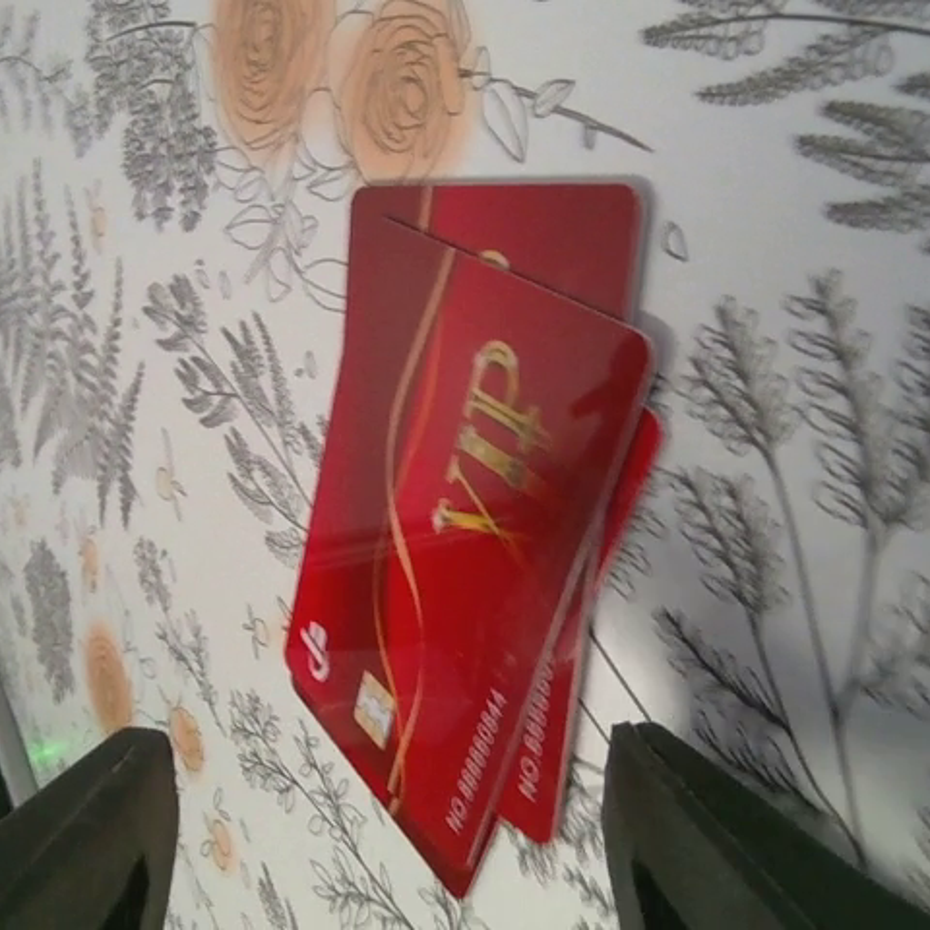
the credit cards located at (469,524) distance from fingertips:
3.6 cm
